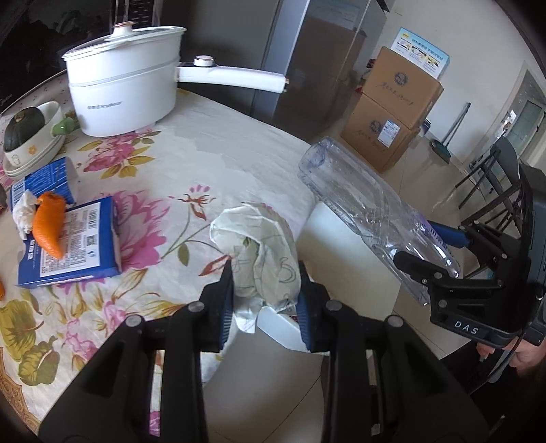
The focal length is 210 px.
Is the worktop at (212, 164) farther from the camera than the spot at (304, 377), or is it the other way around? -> spot at (304, 377)
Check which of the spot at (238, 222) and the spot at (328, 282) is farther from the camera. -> spot at (328, 282)
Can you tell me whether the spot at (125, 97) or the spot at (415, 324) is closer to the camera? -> spot at (125, 97)
